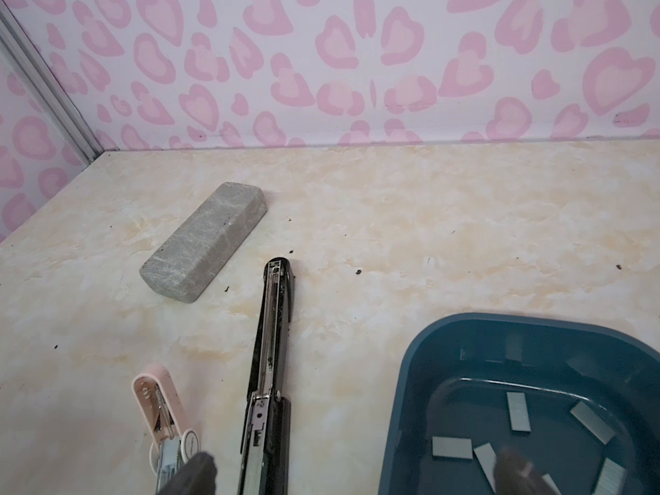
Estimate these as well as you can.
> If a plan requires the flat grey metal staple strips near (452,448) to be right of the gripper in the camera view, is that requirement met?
Yes.
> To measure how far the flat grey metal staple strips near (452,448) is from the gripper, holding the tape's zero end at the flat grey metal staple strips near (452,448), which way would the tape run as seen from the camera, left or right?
Left.
